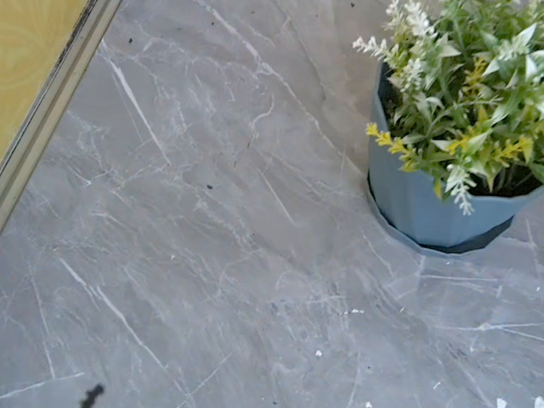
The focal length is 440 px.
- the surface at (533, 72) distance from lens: 18.9 centimeters
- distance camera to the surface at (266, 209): 38.0 centimeters
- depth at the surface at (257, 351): 33.2 centimeters
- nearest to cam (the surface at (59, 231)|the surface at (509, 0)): the surface at (509, 0)
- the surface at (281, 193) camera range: 38.5 centimeters
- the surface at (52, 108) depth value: 44.2 centimeters
